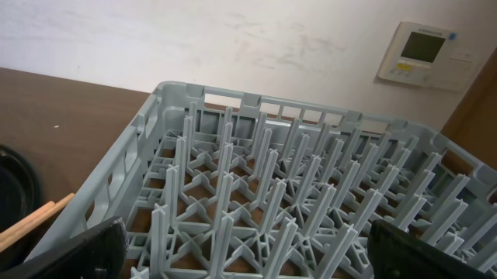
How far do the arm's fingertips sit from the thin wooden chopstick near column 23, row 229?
That's about 24.9 centimeters.
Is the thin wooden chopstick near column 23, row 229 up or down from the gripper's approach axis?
The gripper should go down.
